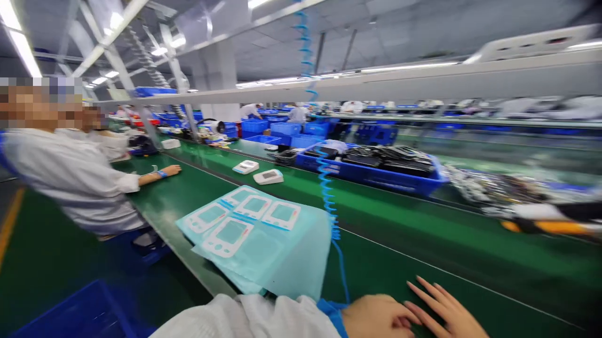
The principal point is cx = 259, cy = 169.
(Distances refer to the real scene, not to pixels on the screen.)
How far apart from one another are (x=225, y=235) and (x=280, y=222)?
151 millimetres

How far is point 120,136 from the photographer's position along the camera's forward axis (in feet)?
2.81

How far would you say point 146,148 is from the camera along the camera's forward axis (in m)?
1.14

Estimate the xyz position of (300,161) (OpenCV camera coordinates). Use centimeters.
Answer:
(23.7, -6.0, 86.1)

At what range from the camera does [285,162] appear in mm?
914

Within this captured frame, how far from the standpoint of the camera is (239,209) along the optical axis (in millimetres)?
475

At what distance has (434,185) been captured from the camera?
1.958 ft

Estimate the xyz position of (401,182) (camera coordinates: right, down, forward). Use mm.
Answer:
(593, 75, 628)

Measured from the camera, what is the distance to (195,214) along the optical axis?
18.76 inches

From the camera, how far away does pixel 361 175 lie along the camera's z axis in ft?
2.26

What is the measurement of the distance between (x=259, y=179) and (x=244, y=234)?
37.2 centimetres

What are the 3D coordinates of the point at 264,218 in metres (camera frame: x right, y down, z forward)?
(0.016, 0.190, 0.437)

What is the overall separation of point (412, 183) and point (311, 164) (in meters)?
0.42

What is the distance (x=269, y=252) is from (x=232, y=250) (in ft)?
0.28

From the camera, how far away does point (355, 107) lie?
3.95 meters

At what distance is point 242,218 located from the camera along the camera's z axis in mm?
441
